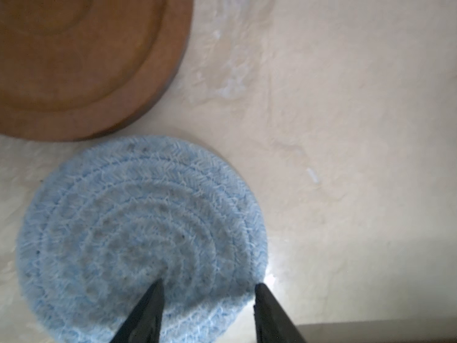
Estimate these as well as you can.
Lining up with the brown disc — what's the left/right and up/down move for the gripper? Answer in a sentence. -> Jog 5.7 cm to the left and 8.7 cm up.
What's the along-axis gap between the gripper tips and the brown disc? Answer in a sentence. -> It's 2.0 cm.
